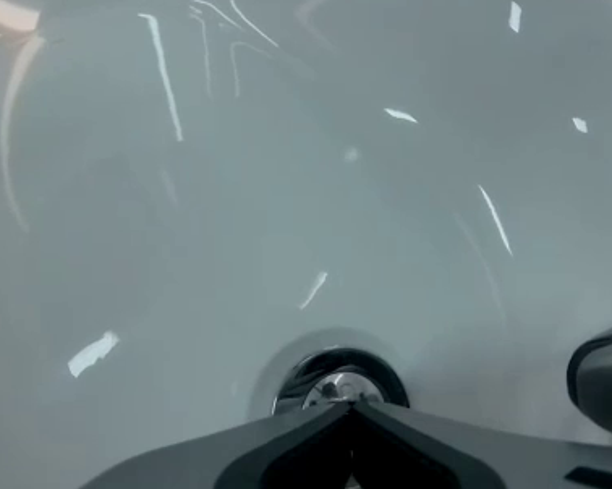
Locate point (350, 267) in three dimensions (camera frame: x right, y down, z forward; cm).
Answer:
(2.1, 1.1, 11.6)

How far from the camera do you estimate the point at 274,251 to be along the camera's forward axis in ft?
0.381

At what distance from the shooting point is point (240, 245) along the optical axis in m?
0.117

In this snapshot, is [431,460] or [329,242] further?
[329,242]

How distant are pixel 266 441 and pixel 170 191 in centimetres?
12.4

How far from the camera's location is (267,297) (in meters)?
0.112

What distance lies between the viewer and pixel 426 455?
47mm

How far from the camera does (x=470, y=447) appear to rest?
0.151ft

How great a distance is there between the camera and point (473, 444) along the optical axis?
0.047m

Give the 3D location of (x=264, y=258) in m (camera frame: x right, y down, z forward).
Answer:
(-0.019, 0.006, 0.115)

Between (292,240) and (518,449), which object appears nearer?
(518,449)

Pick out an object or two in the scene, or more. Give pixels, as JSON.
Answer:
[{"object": "drain stopper", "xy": [334, 386]}]

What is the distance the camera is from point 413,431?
0.199 feet

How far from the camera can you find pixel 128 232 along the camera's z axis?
0.121 m

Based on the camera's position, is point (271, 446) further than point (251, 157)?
No

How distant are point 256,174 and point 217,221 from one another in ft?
0.103

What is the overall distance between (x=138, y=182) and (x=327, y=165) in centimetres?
10.7

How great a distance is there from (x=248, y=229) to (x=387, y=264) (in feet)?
0.231
